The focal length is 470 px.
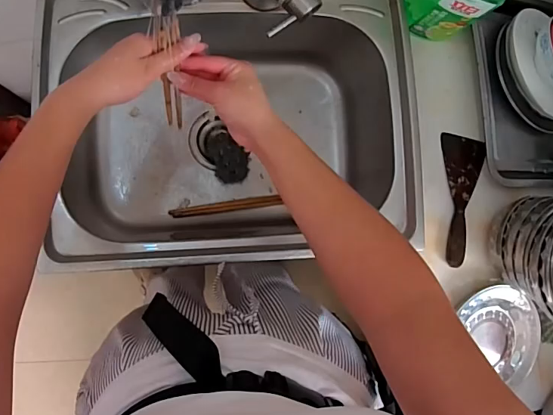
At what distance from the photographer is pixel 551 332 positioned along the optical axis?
72.6 centimetres

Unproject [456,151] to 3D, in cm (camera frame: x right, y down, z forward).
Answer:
(28.4, -9.3, 69.5)

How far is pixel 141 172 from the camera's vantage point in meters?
0.761

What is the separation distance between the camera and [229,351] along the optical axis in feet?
1.242

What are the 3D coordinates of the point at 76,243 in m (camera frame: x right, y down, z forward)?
(-0.259, 0.043, 0.560)

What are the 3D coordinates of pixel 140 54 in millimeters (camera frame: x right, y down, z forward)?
(-123, -143, 399)

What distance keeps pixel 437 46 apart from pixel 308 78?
0.230 meters

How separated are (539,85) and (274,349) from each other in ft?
2.108

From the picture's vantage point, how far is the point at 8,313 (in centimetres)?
28.3

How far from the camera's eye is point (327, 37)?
739 mm

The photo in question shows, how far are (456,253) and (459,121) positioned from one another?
0.211 m

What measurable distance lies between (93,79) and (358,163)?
1.663ft

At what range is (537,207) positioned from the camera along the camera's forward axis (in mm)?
588

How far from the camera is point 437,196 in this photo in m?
0.688

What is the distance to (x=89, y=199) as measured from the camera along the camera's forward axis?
694 millimetres

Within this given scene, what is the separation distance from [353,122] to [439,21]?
0.775 feet

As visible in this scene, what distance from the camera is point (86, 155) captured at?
2.314 feet
